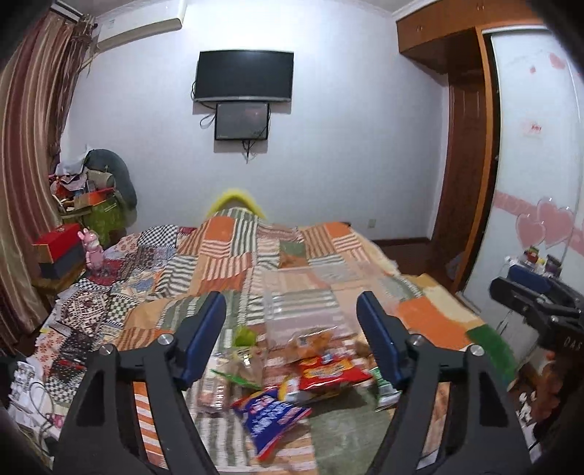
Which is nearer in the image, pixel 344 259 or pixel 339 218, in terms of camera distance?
pixel 344 259

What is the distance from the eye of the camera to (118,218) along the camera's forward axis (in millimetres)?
1341

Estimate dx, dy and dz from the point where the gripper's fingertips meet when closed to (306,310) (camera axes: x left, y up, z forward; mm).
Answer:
(-27, -120, 326)

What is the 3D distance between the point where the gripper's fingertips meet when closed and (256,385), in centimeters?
22.7

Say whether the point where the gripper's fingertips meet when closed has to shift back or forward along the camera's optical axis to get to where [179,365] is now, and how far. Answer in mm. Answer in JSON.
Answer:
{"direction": "back", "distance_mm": 64}

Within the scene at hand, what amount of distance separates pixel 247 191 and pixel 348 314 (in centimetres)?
145.8

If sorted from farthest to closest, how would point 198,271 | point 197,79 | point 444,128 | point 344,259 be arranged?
point 444,128 > point 197,79 > point 344,259 > point 198,271

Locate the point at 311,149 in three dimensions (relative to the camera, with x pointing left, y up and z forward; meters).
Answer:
(-0.143, 0.690, 1.698)

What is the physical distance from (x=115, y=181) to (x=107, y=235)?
1.400 ft

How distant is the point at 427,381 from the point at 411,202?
2414mm

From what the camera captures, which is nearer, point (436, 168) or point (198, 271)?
point (198, 271)

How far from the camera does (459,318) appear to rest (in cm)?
37.7

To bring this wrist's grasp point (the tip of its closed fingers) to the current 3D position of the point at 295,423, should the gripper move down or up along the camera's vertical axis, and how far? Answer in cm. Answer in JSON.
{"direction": "down", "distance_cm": 18.2}

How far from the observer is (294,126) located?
1.596m

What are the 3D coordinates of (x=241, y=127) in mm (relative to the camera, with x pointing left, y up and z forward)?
(374, 783, 1448)

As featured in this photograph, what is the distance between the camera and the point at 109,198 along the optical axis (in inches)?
49.07

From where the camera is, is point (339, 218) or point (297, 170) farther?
point (339, 218)

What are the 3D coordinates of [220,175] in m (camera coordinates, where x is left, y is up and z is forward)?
(0.557, 0.472, 1.620)

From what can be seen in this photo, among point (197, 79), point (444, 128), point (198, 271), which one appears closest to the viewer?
point (198, 271)

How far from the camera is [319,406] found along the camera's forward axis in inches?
9.40

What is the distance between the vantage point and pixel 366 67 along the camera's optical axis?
1.484 metres

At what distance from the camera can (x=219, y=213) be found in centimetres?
100.8

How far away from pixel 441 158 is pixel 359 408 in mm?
2559

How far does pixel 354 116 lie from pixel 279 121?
648 mm

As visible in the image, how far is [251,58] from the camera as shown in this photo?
1259mm

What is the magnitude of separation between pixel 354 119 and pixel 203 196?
1.397m

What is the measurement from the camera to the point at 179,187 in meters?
1.571
